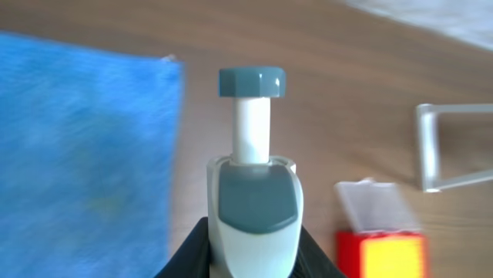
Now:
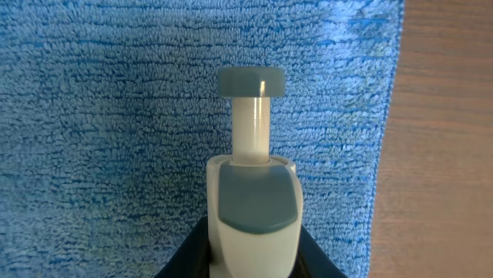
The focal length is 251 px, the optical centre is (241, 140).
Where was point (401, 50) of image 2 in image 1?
[186, 84]
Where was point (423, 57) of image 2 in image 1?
[193, 87]
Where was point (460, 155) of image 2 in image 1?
[208, 120]
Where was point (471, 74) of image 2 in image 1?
[210, 94]
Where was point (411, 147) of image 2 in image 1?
[190, 115]
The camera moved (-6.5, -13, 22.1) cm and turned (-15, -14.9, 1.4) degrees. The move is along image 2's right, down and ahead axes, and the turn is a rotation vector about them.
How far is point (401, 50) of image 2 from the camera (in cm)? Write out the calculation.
In image 1: (186, 84)
Lens distortion: small
Corrected for the turn = (186, 84) rotated by (15, 14.9, -1.4) degrees = (248, 12)
Parallax in x = 248 - 401 = -153 px
Pixels from centre = 248 - 241 = 7 px
Depth = (focal length * move right - pixels from centre * move ahead) / parallax = (251 * (-6.5) - 7 * 22.1) / (-153) = (-1631.5 - 154.7) / (-153) = -1786.2 / (-153) = 11.7 cm
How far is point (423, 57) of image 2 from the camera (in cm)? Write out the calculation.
In image 1: (193, 87)
Lens distortion: small
Corrected for the turn = (193, 87) rotated by (15, 14.9, -1.4) degrees = (256, 14)
Parallax in x = 256 - 423 = -167 px
Pixels from centre = 256 - 241 = 15 px
Depth = (focal length * move right - pixels from centre * move ahead) / parallax = (251 * (-6.5) - 15 * 22.1) / (-167) = (-1631.5 - 331.5) / (-167) = -1963 / (-167) = 11.8 cm
